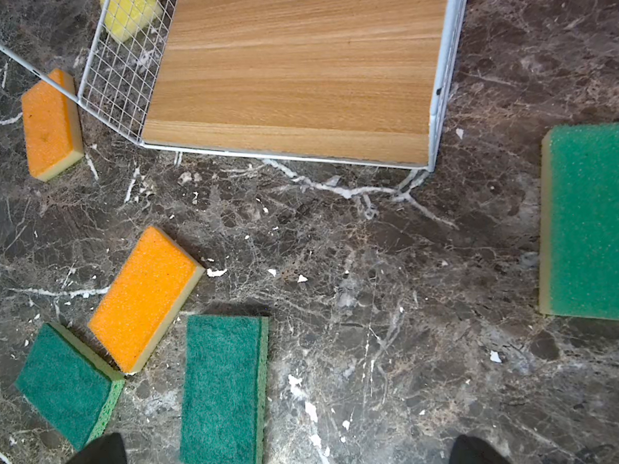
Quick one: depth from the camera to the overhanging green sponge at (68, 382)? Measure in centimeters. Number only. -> 35
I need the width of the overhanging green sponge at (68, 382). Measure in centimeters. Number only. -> 8
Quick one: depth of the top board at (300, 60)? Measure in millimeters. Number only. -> 318
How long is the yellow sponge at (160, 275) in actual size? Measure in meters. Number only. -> 0.12
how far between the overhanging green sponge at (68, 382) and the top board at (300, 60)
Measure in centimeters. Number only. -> 37
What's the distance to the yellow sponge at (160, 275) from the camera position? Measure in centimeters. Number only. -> 33
